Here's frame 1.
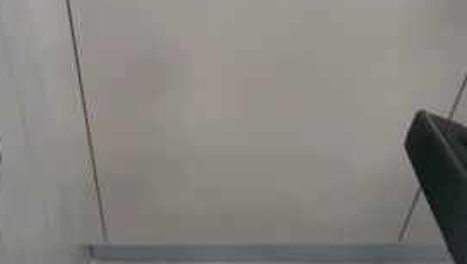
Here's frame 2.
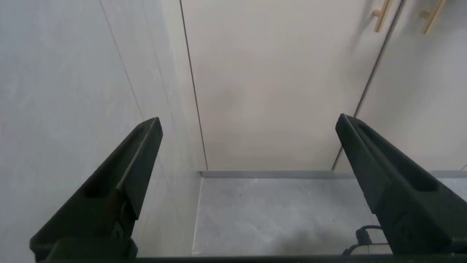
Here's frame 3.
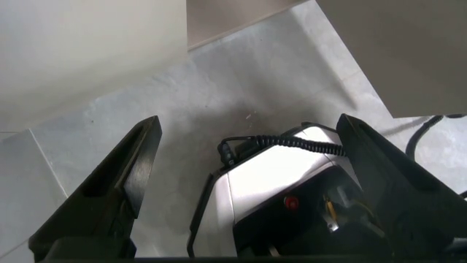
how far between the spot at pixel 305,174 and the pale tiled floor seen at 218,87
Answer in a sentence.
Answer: The real-world distance between the spot at pixel 305,174 and the pale tiled floor seen at 218,87 is approximately 352 mm.
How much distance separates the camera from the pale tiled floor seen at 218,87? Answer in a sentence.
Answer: From where the picture was taken, the pale tiled floor seen at 218,87 is about 683 mm away.
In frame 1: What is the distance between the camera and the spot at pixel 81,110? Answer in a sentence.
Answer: From where the picture was taken, the spot at pixel 81,110 is about 582 mm away.
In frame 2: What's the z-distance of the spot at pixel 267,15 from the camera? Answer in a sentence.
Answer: The distance from the camera to the spot at pixel 267,15 is 429 mm.
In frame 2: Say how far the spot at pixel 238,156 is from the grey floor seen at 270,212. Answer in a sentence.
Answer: Measured in 3D, the distance from the spot at pixel 238,156 to the grey floor seen at 270,212 is 224 mm.
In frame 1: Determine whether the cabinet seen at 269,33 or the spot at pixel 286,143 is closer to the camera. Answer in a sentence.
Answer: The cabinet seen at 269,33 and the spot at pixel 286,143 differ in depth, and the closer of them is the cabinet seen at 269,33.
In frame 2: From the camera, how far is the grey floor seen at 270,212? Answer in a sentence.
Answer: The camera is separated from the grey floor seen at 270,212 by 777 mm.
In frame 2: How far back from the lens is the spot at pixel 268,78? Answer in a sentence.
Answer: The range from the camera to the spot at pixel 268,78 is 528 mm.
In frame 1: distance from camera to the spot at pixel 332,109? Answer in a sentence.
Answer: In camera coordinates, the spot at pixel 332,109 has a depth of 623 mm.
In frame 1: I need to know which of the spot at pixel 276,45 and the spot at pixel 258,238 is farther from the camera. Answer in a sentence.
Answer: Between the spot at pixel 276,45 and the spot at pixel 258,238, the greater distance from the camera belongs to the spot at pixel 258,238.
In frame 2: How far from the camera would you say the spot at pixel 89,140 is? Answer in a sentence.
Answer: Seen from the camera, the spot at pixel 89,140 lies at a depth of 211 mm.
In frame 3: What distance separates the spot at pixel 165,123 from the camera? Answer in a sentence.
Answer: The spot at pixel 165,123 is at a depth of 659 mm.
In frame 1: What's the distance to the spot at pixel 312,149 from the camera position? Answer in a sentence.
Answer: The range from the camera to the spot at pixel 312,149 is 659 mm.
